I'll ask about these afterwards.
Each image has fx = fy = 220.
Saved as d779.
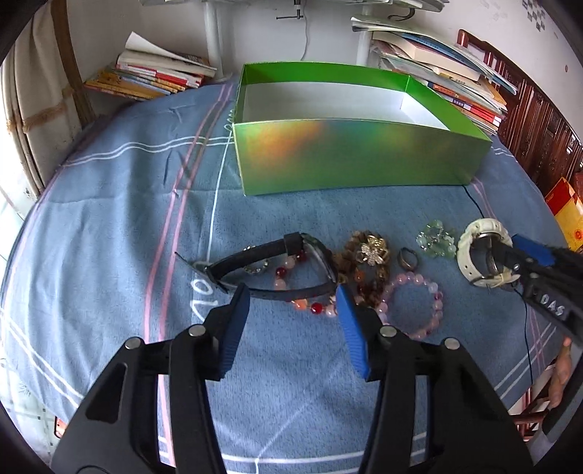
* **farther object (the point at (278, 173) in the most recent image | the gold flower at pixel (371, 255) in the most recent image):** The point at (278, 173) in the most recent image.
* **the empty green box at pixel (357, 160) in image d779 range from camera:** 18 centimetres.
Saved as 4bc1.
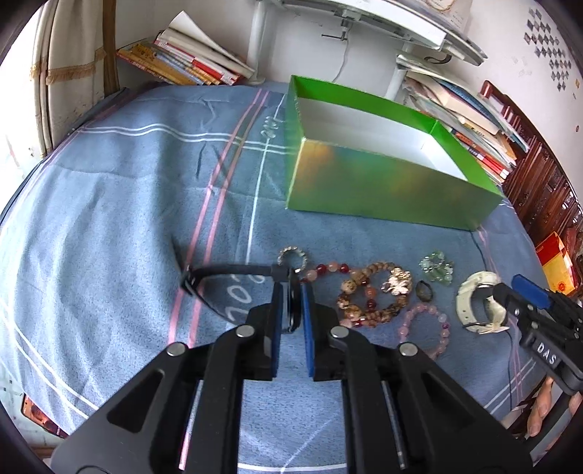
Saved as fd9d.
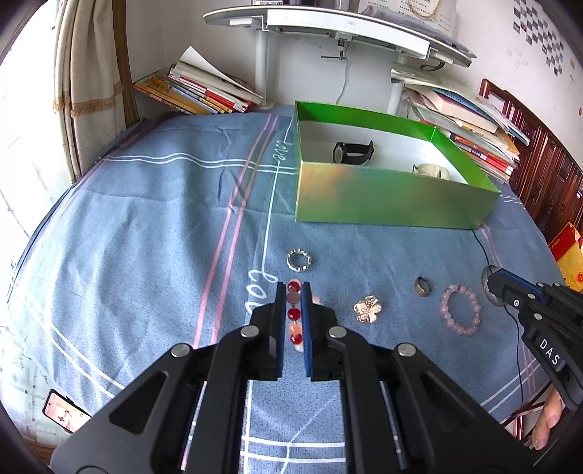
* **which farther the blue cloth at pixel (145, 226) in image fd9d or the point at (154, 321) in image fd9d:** The blue cloth at pixel (145, 226) in image fd9d.
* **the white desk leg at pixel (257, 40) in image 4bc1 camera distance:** 36 centimetres.
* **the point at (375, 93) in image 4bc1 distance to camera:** 51 centimetres.
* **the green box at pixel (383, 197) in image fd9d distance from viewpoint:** 21 centimetres.
